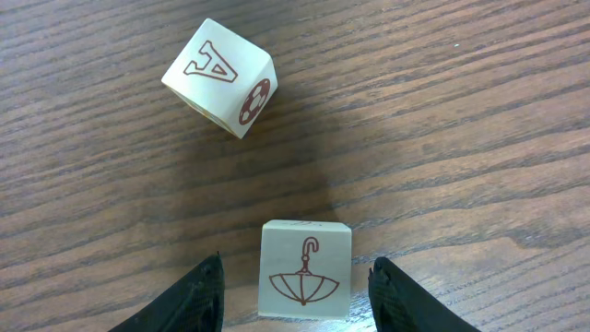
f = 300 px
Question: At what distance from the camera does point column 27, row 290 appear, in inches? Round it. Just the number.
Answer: 5

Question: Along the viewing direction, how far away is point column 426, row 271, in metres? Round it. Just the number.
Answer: 0.13

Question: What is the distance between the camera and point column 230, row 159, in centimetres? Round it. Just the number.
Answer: 14

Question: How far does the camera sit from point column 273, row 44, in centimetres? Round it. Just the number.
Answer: 14

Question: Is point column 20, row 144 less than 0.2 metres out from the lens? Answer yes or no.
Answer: Yes.

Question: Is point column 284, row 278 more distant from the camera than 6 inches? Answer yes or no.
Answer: No.

